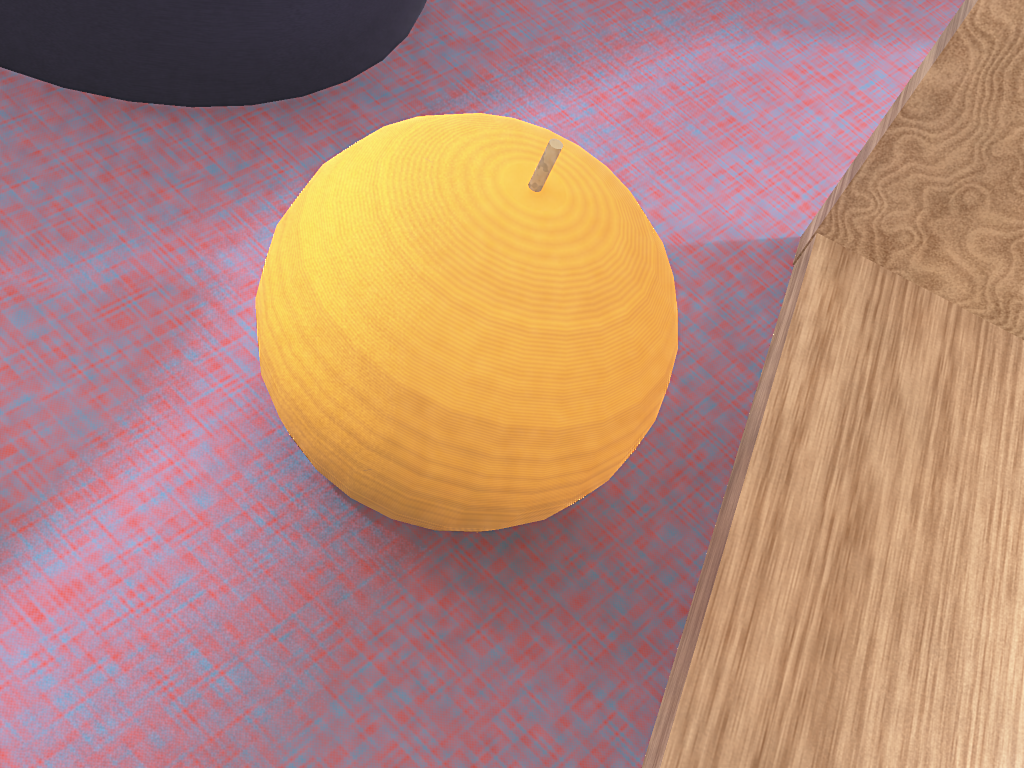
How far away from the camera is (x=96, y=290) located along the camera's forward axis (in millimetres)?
310

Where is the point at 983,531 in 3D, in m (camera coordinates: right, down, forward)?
(0.104, 0.032, 0.338)

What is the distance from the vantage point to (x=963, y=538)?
0.334 m

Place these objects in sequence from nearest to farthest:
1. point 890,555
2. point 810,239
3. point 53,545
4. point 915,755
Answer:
point 53,545 < point 915,755 < point 890,555 < point 810,239

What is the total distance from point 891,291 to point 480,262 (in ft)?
0.532

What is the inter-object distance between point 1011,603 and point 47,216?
0.717 feet

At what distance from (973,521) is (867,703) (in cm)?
6.2

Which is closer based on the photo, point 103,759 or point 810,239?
point 103,759

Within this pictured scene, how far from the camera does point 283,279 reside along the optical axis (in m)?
0.266

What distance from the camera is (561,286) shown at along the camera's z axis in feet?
0.837

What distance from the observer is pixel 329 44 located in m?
0.359

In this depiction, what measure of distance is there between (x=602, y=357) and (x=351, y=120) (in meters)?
0.137

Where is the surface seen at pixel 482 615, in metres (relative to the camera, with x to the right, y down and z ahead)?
(-0.006, 0.044, 0.293)

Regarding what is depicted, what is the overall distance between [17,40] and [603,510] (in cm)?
16.3

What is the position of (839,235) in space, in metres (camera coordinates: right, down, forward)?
(0.082, -0.037, 0.383)

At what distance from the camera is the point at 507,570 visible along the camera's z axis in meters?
0.302

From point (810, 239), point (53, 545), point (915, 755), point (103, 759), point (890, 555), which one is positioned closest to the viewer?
point (103, 759)

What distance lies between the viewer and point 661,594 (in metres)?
0.312

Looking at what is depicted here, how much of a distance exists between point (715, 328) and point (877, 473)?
0.180 feet

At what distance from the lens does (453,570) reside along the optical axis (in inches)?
11.71

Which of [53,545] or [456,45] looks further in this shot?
[456,45]

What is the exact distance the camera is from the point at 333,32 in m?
0.356

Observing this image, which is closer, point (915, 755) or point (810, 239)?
point (915, 755)
